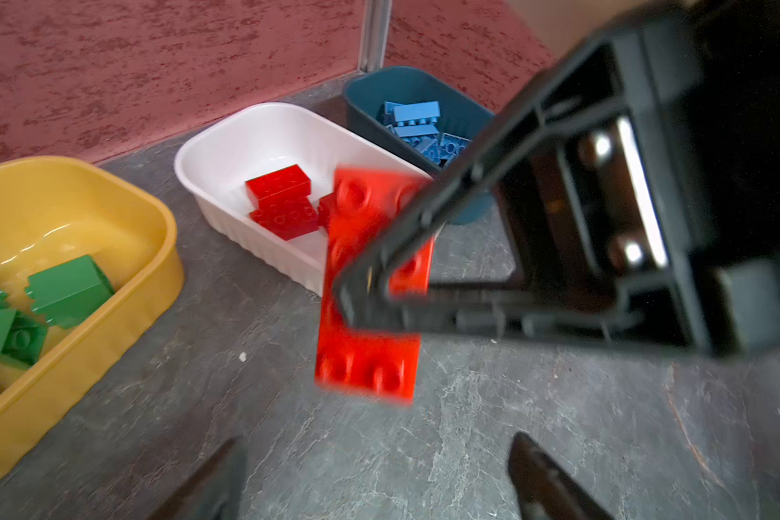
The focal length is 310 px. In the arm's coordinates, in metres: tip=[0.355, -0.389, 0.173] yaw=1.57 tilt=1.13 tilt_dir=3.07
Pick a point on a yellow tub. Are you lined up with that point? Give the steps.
Yellow tub: pixel (37, 212)
Where the gripper would land if lowered vertically: (340, 498)
Offset right in the image: about -0.276 m
Offset up in the image: about 0.191 m
Image right, in the arm's axes = (cos(yaw), sin(yaw)) = (cos(1.57), sin(1.57)) = (0.001, 1.000)
Image up, in the arm's axes = (-sin(yaw), cos(yaw)) = (-1.000, 0.001)
Move = offset right * image right + offset up * image up = -0.276 * (0.001, 1.000) + 0.191 * (-1.000, 0.001) = (-0.191, -0.276) m
Goal = tip + move = (0.355, -0.389) + (-0.191, -0.276) = (0.164, -0.665) m
Length of the move = sqrt((-0.191)^2 + (-0.276)^2) = 0.336 m
Lined up (within 0.02 m)? 0.336 >= 0.02, so no
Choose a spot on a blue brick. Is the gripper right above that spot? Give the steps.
Blue brick: pixel (412, 114)
Where the gripper would land if lowered vertically: (340, 498)
Offset right in the image: about 0.072 m
Offset up in the image: about 0.409 m
Image right, in the arm's axes = (cos(yaw), sin(yaw)) = (cos(1.57), sin(1.57)) = (0.001, 1.000)
Image up, in the arm's axes = (-sin(yaw), cos(yaw)) = (-1.000, 0.001)
Move = offset right * image right + offset up * image up = 0.072 * (0.001, 1.000) + 0.409 * (-1.000, 0.001) = (-0.409, 0.072) m
Goal = tip + move = (0.355, -0.389) + (-0.409, 0.072) = (-0.054, -0.317) m
Length of the move = sqrt((-0.409)^2 + 0.072^2) = 0.415 m
Lined up (within 0.02 m)? 0.415 >= 0.02, so no
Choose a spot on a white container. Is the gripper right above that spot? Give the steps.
White container: pixel (271, 137)
Where the gripper would land if lowered vertically: (340, 498)
Offset right in the image: about -0.104 m
Offset up in the image: about 0.329 m
Image right, in the arm's axes = (cos(yaw), sin(yaw)) = (cos(1.57), sin(1.57)) = (0.001, 1.000)
Image up, in the arm's axes = (-sin(yaw), cos(yaw)) = (-1.000, 0.001)
Move = offset right * image right + offset up * image up = -0.104 * (0.001, 1.000) + 0.329 * (-1.000, 0.001) = (-0.329, -0.104) m
Goal = tip + move = (0.355, -0.389) + (-0.329, -0.104) = (0.026, -0.493) m
Length of the move = sqrt((-0.329)^2 + (-0.104)^2) = 0.345 m
Lined up (within 0.02 m)? 0.345 >= 0.02, so no
